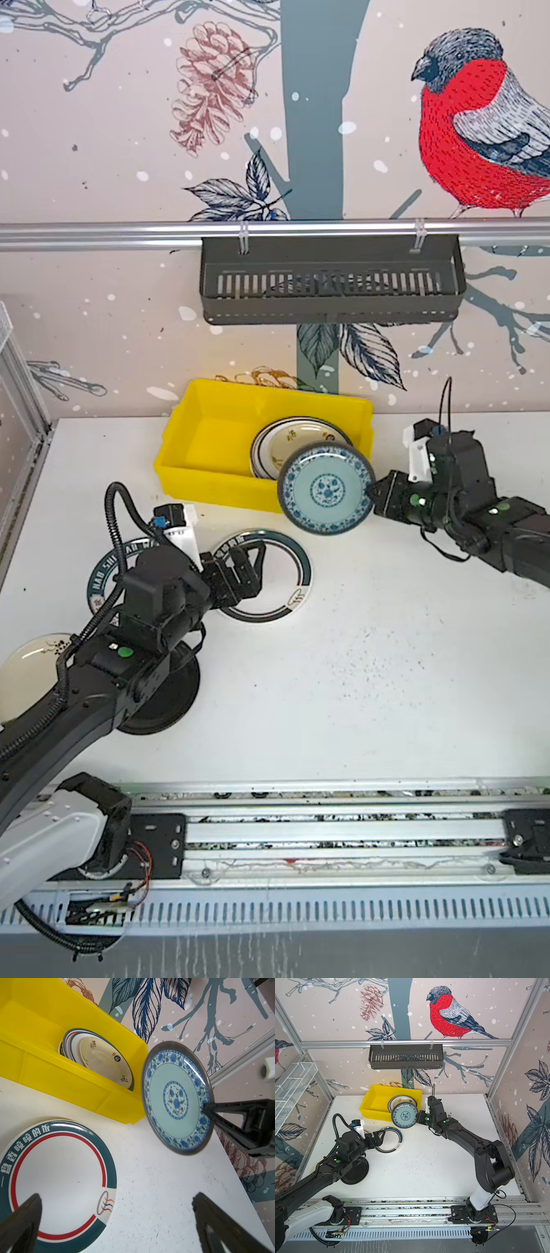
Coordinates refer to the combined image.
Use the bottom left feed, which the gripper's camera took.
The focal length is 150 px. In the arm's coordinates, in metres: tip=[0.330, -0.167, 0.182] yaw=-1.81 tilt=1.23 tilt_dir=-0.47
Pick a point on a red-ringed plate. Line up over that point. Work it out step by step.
Red-ringed plate: pixel (53, 1180)
Going straight down, the gripper lands at: (45, 1227)
Gap right in the picture ~ -0.003 m
Gap up in the picture ~ 0.054 m
Picture right, in the arm's axes = (cos(yaw), sin(yaw)) = (cos(-1.81), sin(-1.81)) = (-0.237, -0.972)
Picture up, in the arm's axes = (-sin(yaw), cos(yaw)) = (0.972, -0.237)
Move = gap right * picture right + gap up * picture up = -0.003 * (-0.237, -0.972) + 0.054 * (0.972, -0.237) = (0.053, -0.010) m
New position = tip + move = (0.330, -0.167) + (0.053, -0.010) = (0.383, -0.177) m
Length of the move = sqrt(0.053**2 + (-0.010)**2) = 0.054 m
Lined up already (within 0.02 m)? 0.054 >= 0.02, so no
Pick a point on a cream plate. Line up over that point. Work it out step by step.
Cream plate: pixel (102, 1058)
Going straight down, the gripper lands at: (45, 1227)
Gap right in the picture ~ 0.040 m
Gap up in the picture ~ 0.336 m
Picture right, in the arm's axes = (cos(yaw), sin(yaw)) = (cos(-1.81), sin(-1.81)) = (-0.237, -0.972)
Picture up, in the arm's axes = (-sin(yaw), cos(yaw)) = (0.972, -0.237)
Move = gap right * picture right + gap up * picture up = 0.040 * (-0.237, -0.972) + 0.336 * (0.972, -0.237) = (0.317, -0.119) m
New position = tip + move = (0.330, -0.167) + (0.317, -0.119) = (0.647, -0.286) m
Length of the move = sqrt(0.317**2 + (-0.119)**2) = 0.339 m
Lined up already (within 0.02 m)? 0.339 >= 0.02, so no
